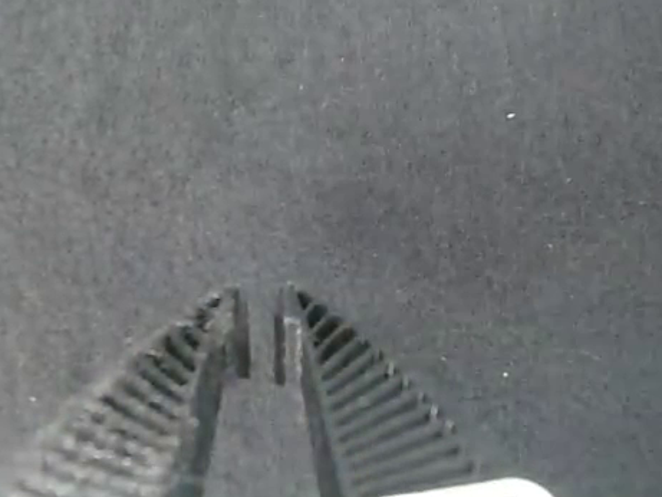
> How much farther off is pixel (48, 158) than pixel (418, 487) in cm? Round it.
7
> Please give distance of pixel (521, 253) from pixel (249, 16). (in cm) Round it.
9
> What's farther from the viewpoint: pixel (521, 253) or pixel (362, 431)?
pixel (521, 253)
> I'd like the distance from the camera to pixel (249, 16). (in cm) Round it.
15
